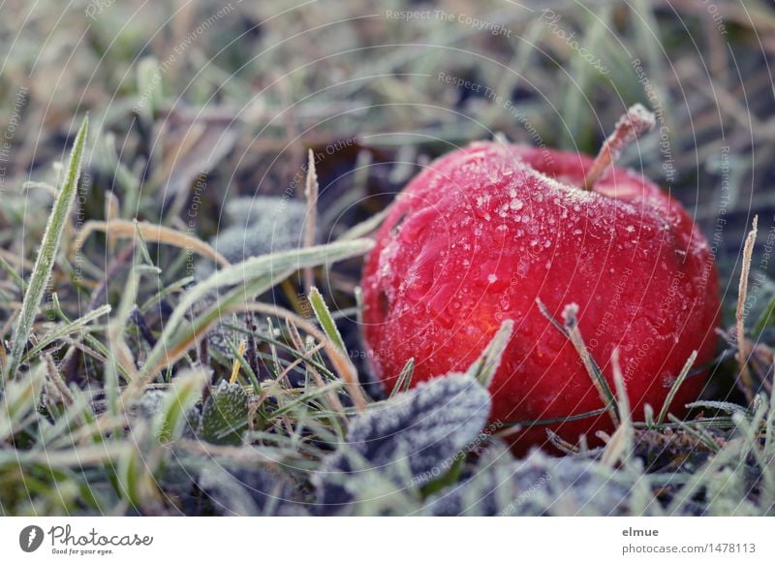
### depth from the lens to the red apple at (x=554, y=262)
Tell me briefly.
About 202 millimetres from the camera.

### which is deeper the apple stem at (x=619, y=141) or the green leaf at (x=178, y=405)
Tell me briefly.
The apple stem, I'd say.

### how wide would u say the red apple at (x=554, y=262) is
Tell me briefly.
Looks like 65 millimetres.

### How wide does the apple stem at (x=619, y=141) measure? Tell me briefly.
Approximately 4 millimetres.

